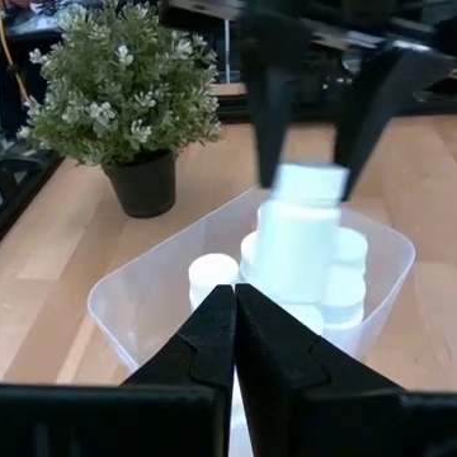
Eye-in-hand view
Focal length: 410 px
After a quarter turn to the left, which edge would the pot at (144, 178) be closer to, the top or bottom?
bottom
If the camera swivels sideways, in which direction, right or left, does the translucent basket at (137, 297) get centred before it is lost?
left
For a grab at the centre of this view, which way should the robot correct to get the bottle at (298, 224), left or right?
right
